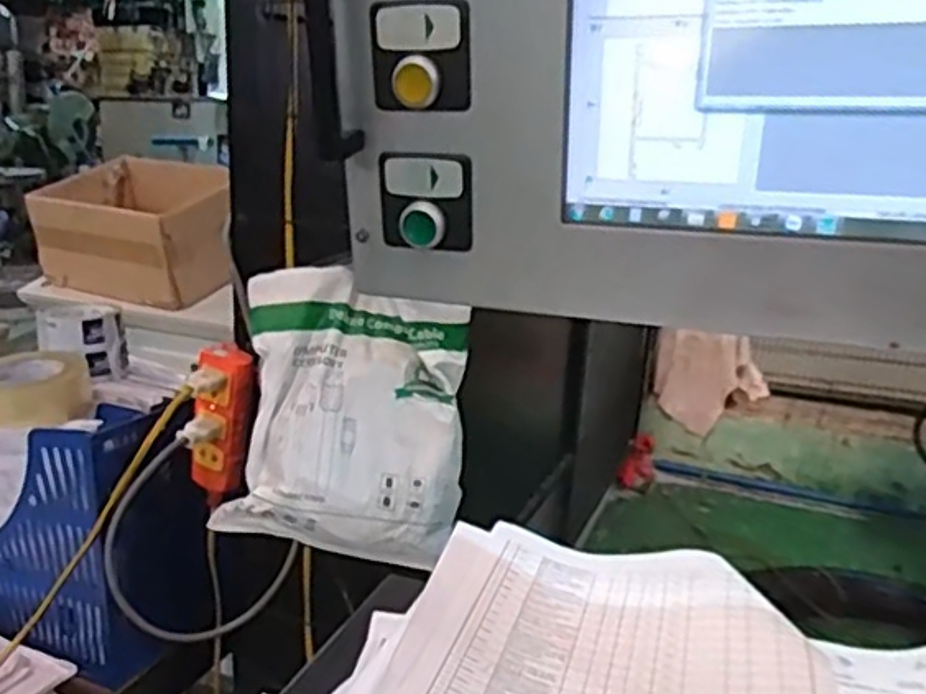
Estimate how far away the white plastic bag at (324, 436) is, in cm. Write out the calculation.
Edge pixels: (349, 268), (305, 545)
True size: about 25.1 cm
Size in pixels = sqrt((349 - 305)^2 + (545 - 268)^2) = 280 px
Focal length: about 940 px
Distance from the camera = focal length * true size / size in pixels = 940 * 25.1 / 280 = 84.3 cm
